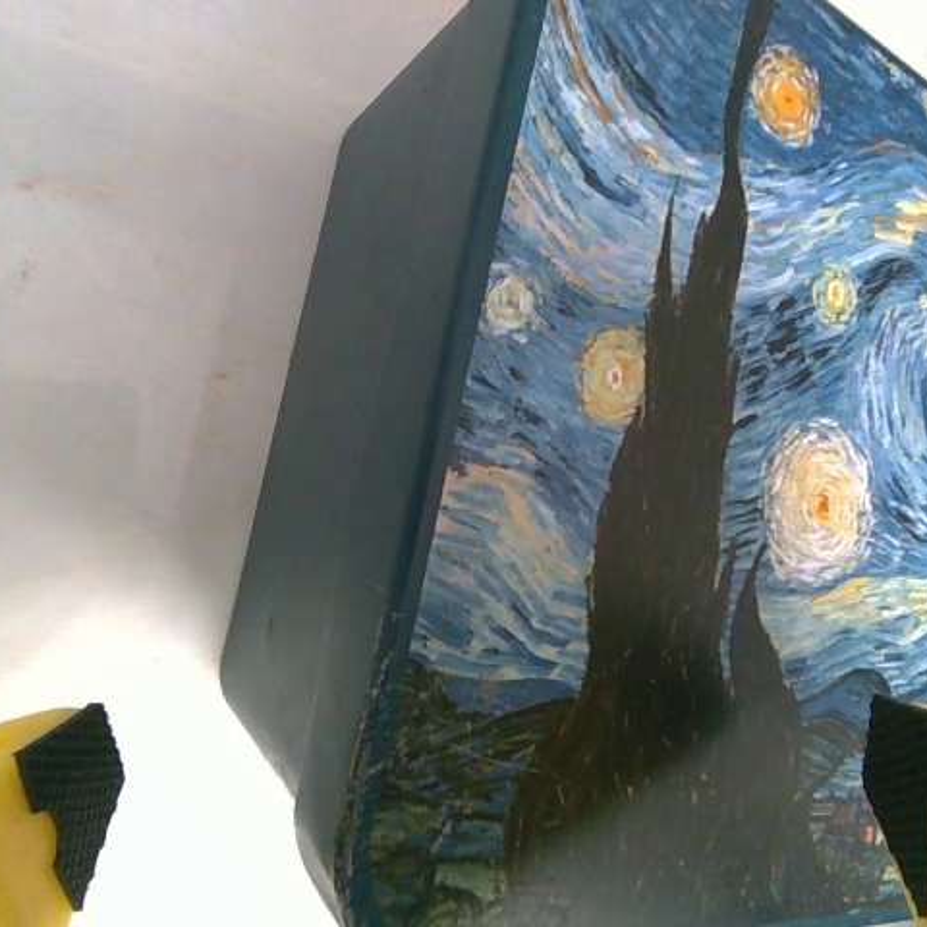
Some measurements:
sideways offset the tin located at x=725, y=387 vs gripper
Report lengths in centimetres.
right: 3.0 centimetres
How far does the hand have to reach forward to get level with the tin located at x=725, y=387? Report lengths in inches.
0.8 inches
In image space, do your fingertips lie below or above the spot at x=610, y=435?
below
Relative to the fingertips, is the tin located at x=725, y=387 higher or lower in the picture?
higher
